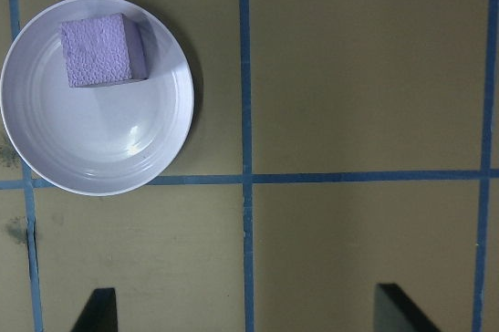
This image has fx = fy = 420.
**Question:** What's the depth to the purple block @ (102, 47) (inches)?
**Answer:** ~15.0 in

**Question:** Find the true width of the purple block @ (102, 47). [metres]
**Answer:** ~0.077 m

